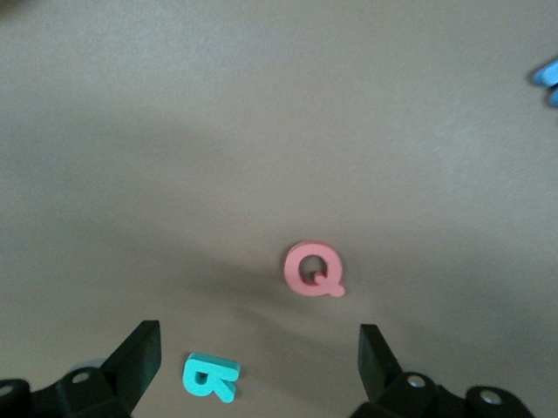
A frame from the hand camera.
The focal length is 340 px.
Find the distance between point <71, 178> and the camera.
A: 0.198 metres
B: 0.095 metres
A

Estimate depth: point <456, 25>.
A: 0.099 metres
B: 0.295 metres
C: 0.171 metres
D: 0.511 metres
C

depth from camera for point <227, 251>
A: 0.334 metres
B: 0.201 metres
B

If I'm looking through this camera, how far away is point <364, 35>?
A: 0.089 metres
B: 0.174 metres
B

